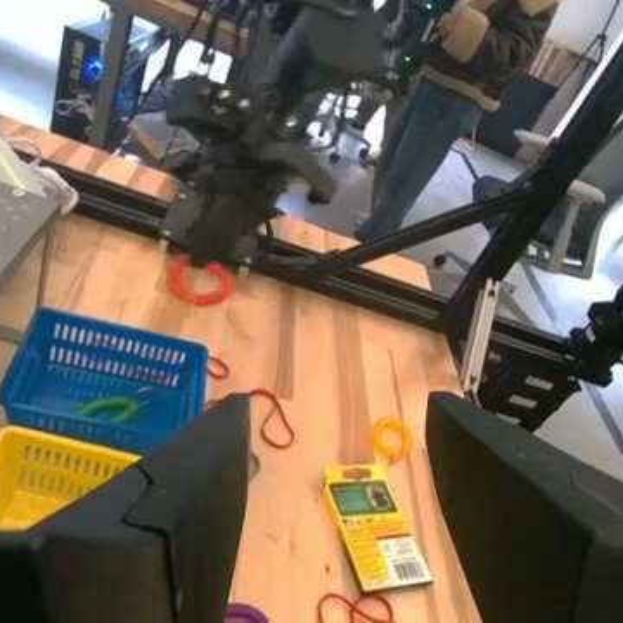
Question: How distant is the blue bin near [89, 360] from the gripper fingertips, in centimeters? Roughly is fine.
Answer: Roughly 44 cm.

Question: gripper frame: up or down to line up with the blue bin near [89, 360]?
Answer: To aim directly at the blue bin near [89, 360], the end effector must shift, in its own frame, down.

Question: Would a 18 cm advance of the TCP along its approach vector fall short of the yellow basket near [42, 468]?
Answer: Yes

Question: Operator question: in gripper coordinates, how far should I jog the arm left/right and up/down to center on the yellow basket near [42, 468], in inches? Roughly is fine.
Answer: It's 8 in to the left and 7 in down.

